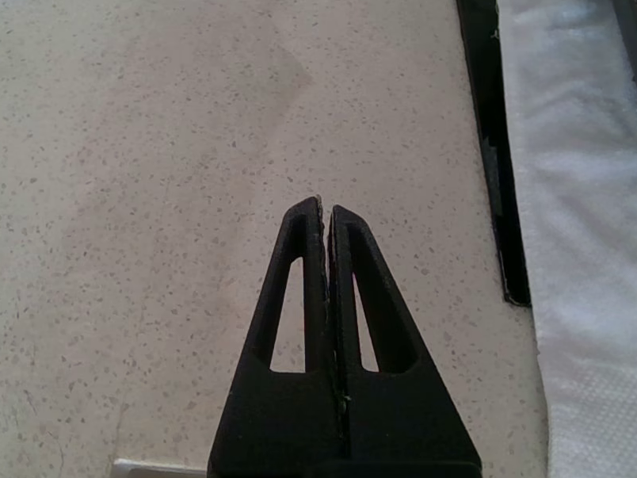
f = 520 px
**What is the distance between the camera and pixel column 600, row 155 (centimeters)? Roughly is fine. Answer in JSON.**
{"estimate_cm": 37}

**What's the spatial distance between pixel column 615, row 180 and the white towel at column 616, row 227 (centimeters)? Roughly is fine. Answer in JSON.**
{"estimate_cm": 4}

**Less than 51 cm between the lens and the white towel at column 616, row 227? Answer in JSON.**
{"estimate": true}

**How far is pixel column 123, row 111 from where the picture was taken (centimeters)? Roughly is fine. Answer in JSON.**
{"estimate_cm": 36}

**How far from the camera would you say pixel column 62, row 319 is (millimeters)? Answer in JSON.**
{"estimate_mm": 282}

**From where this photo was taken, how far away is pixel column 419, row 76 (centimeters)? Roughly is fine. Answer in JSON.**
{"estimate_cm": 41}

